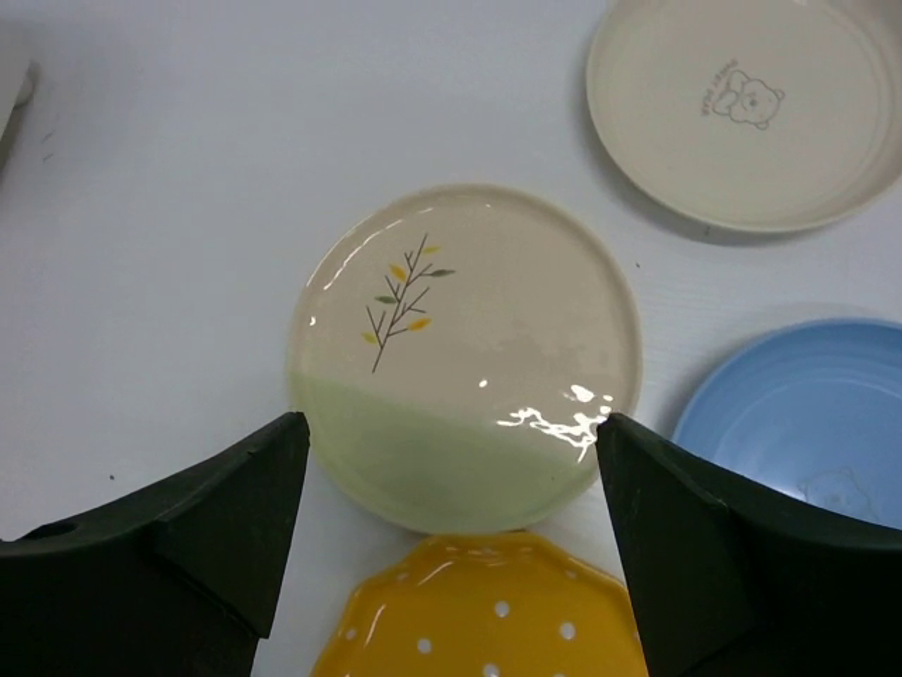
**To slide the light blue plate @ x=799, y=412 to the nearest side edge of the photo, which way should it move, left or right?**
right

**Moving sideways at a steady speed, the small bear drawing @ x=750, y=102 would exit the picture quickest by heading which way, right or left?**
right

